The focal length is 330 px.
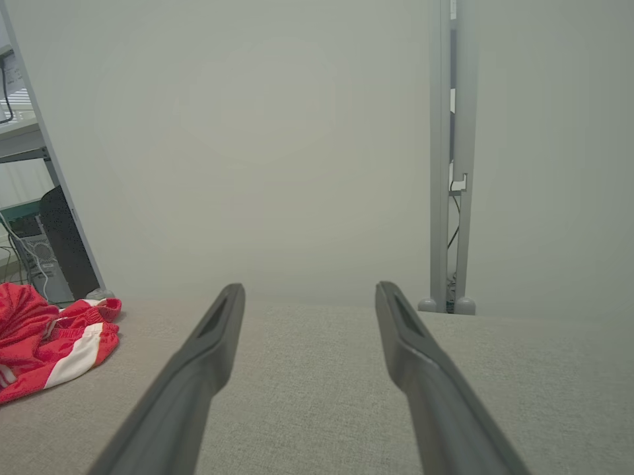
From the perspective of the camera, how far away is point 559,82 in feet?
1.758

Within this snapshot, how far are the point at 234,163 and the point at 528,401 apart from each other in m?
0.668

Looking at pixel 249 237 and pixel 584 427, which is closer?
pixel 584 427

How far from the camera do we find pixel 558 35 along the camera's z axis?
0.520m

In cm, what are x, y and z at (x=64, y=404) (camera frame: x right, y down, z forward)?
(-26.2, 17.3, 30.9)

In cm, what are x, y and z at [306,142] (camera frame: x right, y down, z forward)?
(-2.3, -19.1, 67.8)

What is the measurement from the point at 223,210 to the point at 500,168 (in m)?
0.583

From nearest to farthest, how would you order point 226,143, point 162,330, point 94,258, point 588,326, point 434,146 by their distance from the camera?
point 588,326 → point 162,330 → point 434,146 → point 226,143 → point 94,258

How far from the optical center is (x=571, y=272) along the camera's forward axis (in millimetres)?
603

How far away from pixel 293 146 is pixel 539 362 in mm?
556

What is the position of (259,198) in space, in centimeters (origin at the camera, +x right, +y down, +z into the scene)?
(-13.3, -8.8, 74.4)

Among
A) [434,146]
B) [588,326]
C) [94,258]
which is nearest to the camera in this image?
[588,326]

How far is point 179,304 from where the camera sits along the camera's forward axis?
0.539 metres

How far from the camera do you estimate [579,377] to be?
28.0 centimetres

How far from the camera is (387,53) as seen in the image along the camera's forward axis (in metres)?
0.593

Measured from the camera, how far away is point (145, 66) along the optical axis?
0.727 meters

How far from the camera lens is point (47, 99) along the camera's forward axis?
0.831m

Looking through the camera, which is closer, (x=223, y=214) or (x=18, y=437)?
(x=18, y=437)

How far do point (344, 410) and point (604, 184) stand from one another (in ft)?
1.912

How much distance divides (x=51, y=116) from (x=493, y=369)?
1115 mm

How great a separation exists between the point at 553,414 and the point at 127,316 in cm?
56.1

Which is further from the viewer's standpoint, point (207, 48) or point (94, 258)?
point (94, 258)

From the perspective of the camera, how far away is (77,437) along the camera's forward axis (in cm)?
26.7
